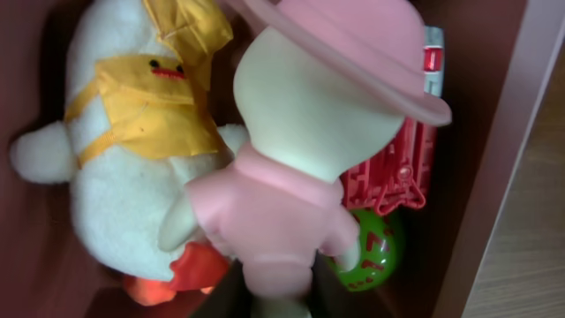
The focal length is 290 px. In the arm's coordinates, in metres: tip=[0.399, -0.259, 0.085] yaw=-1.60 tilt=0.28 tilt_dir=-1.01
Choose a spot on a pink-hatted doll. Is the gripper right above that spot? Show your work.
Pink-hatted doll: at (252, 206)
Going straight down, the gripper lands at: (280, 261)
Offset right in the picture ~ -0.009 m
Offset up in the picture ~ 0.020 m
Picture right, in the arm's axes = (cos(yaw), sin(yaw)) = (cos(-1.60), sin(-1.60)) = (-0.029, -1.000)
Picture up, in the arm's axes = (-sin(yaw), cos(yaw)) = (1.000, -0.029)
Move = offset right * picture right + offset up * picture up = -0.009 * (-0.029, -1.000) + 0.020 * (1.000, -0.029) = (0.020, 0.008) m
Goal = tip + move = (0.399, -0.259) + (0.020, 0.008) = (0.419, -0.251) m
Length of the move = sqrt(0.020**2 + 0.008**2) = 0.022 m
Lined up (within 0.02 m)? 0.022 >= 0.02, so no
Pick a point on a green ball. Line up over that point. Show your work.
Green ball: at (381, 234)
Going straight down, the gripper lands at: (280, 261)
Offset right in the picture ~ 0.061 m
Offset up in the picture ~ -0.018 m (measured in the arm's xy plane; from this camera angle, the point appears above the landing spot)
Picture right, in the arm's axes = (cos(yaw), sin(yaw)) = (cos(-1.60), sin(-1.60)) = (-0.029, -1.000)
Picture up, in the arm's axes = (-sin(yaw), cos(yaw)) = (1.000, -0.029)
Move = offset right * picture right + offset up * picture up = 0.061 * (-0.029, -1.000) + (-0.018) * (1.000, -0.029) = (-0.020, -0.060) m
Goal = tip + move = (0.399, -0.259) + (-0.020, -0.060) = (0.379, -0.319) m
Length of the move = sqrt((-0.020)**2 + (-0.060)**2) = 0.063 m
Lined up to begin with (within 0.02 m)? 0.063 >= 0.02, so no
